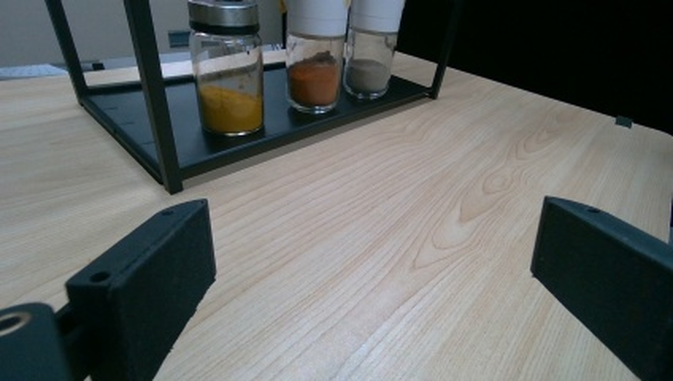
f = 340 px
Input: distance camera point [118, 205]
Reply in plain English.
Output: I'd estimate 26cm.
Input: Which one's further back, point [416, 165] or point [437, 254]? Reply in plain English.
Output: Point [416, 165] is further.
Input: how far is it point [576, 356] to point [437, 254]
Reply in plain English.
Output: Around 10cm.
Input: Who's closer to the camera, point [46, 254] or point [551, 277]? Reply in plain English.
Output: The closer one is point [551, 277].
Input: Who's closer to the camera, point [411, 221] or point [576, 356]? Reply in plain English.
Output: point [576, 356]
